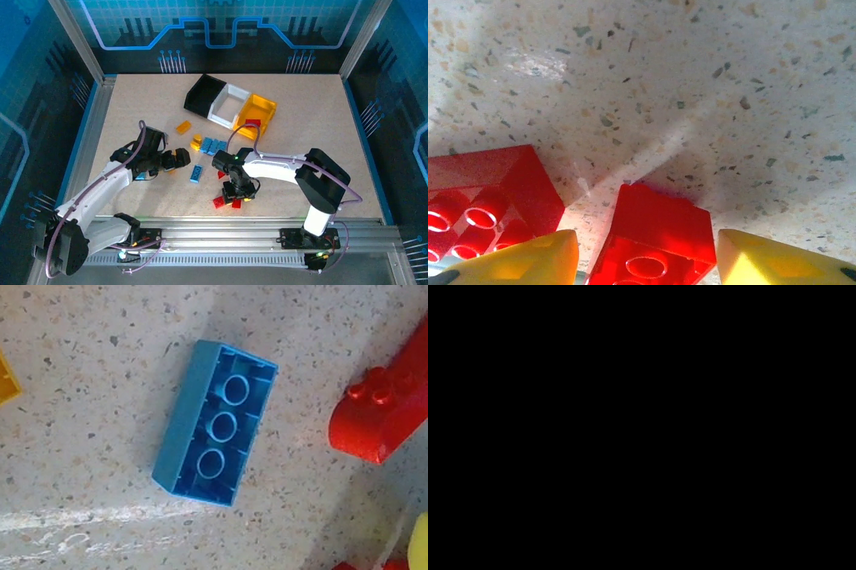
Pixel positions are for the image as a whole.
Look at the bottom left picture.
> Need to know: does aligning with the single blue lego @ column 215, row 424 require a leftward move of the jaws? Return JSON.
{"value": false}
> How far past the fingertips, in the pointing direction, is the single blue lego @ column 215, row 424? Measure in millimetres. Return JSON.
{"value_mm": 100}
